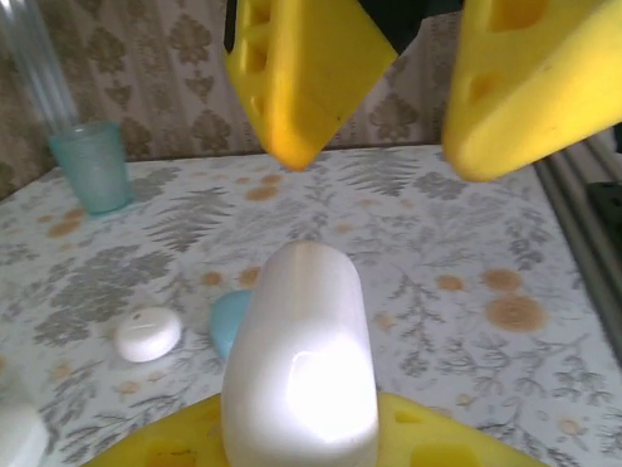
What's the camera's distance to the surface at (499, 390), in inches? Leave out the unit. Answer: 11.2
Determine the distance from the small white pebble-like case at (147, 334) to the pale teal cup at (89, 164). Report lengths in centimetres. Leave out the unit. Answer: 29.7
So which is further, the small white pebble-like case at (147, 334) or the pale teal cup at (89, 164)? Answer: pale teal cup
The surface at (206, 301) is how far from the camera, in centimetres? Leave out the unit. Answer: 40.4
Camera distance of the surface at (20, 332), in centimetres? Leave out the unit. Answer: 39.9
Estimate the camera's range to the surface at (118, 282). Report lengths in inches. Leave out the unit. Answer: 17.7
